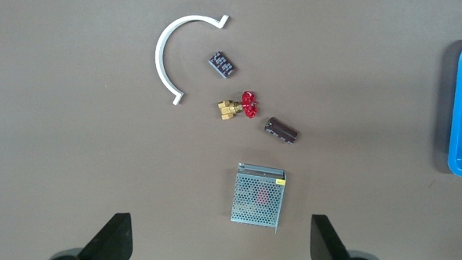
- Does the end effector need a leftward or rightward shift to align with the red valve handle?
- right
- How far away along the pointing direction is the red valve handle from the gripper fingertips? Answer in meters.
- 0.415 meters
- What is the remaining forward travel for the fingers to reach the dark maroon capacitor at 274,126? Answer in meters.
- 0.440 meters
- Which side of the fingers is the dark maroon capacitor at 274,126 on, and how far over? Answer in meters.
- 0.078 meters right
